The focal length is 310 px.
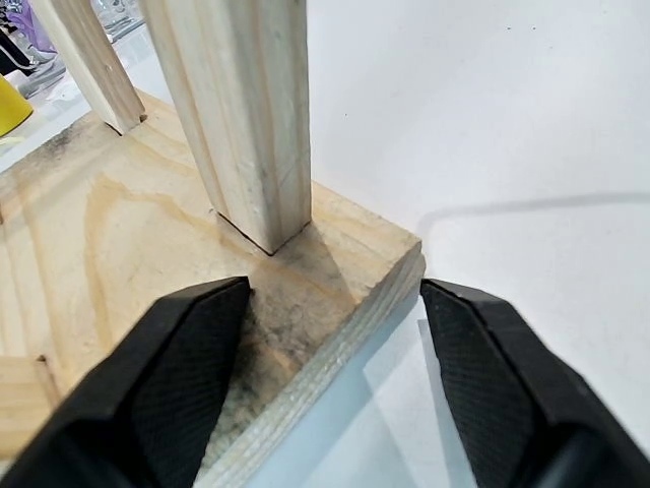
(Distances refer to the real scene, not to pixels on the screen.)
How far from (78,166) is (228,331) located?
0.523 ft

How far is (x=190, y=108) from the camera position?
8.3 cm

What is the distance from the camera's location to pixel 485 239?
12.0 centimetres

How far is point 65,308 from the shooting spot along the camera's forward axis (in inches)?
4.55

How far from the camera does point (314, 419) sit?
10.0cm

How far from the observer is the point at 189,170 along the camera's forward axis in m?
0.145

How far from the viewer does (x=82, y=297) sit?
0.116 m

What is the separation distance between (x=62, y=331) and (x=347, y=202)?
112 mm

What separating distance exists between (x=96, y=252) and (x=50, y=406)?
61 mm

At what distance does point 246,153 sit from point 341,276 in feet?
0.145

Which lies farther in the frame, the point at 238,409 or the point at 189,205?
the point at 189,205

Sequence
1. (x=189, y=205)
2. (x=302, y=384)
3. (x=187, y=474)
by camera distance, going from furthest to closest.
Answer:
(x=189, y=205) > (x=302, y=384) > (x=187, y=474)

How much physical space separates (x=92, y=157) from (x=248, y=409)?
174mm

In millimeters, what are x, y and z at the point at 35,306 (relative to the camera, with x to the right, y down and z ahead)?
(-117, 16, 120)

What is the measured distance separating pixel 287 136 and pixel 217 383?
6.6cm

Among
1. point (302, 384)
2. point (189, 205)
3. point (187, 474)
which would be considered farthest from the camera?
point (189, 205)

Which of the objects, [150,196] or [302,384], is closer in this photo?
[302,384]

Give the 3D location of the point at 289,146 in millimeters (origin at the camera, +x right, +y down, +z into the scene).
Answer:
(-11, -32, 84)

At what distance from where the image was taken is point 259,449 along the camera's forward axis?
0.291 ft

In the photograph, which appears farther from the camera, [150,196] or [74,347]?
[150,196]

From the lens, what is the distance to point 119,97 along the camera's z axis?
0.552ft

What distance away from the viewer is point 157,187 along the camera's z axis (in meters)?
0.142

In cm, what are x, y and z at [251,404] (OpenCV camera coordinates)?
(-2.1, 3.6, 8.1)
